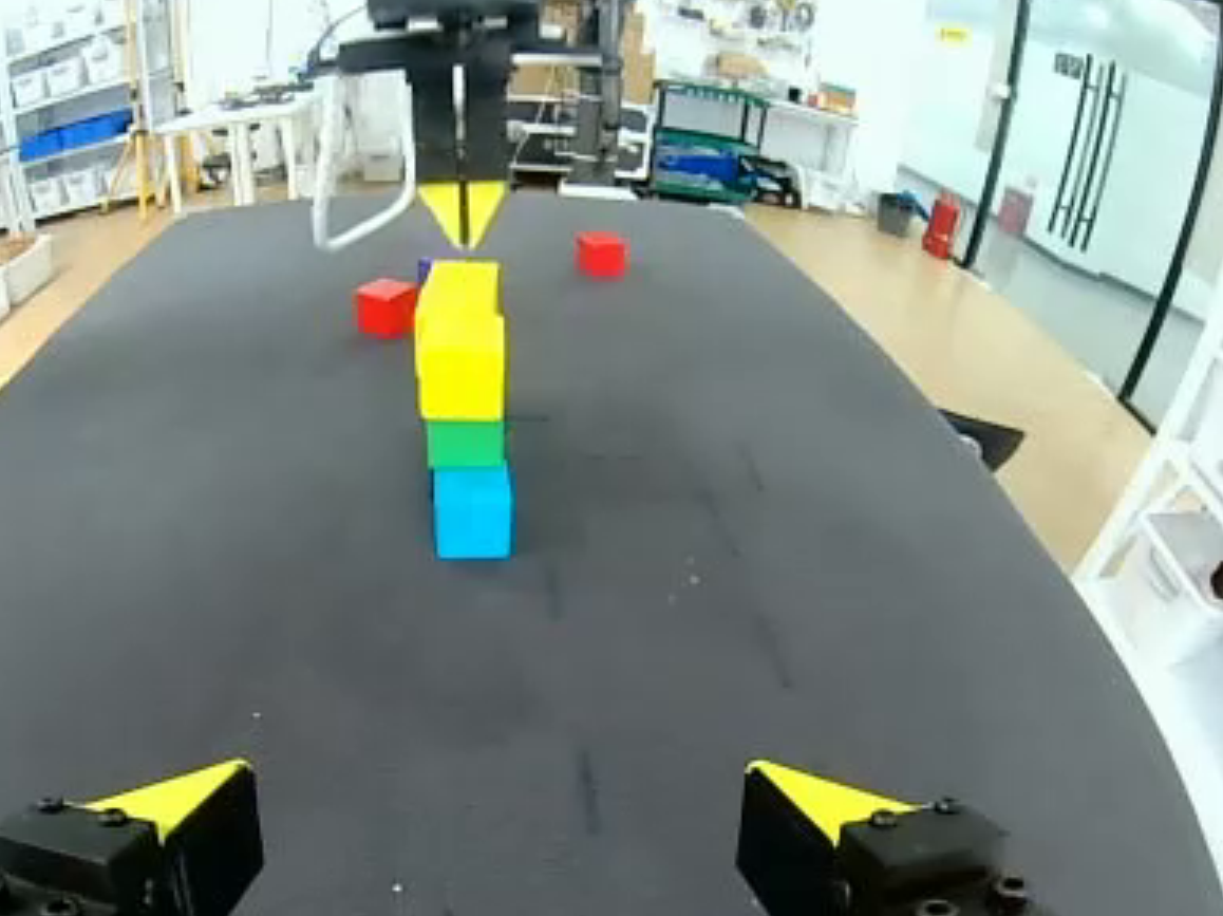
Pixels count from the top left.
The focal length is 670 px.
A gripper starting at the camera moves straight at a fixed speed. Which of the yellow cube at column 457, row 347 or the red cube at column 388, row 305 takes less time to reach?
the yellow cube

A rangefinder aimed at the yellow cube at column 457, row 347 accidentally measured the red cube at column 388, row 305 instead. Is the resulting reading for the yellow cube at column 457, row 347 too high or too low?
too high

